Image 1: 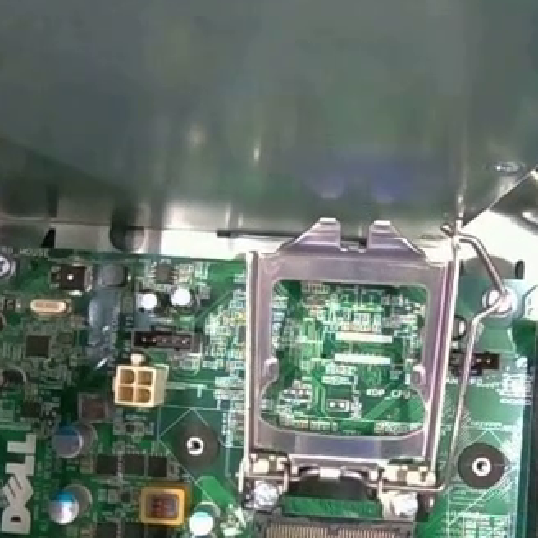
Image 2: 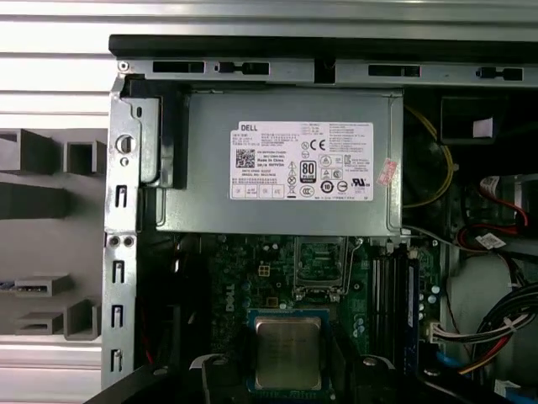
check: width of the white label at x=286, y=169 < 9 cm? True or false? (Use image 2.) true
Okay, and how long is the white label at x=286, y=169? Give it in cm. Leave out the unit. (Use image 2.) 7.7
